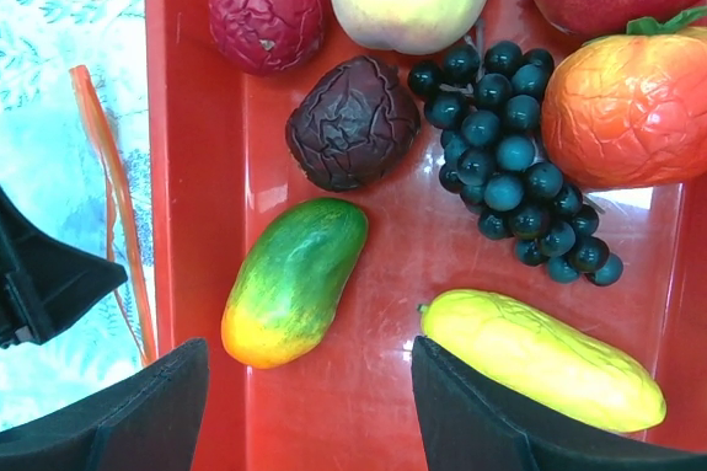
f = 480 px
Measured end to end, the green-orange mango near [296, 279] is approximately 11.2 cm.
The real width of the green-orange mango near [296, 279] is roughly 6.1 cm.
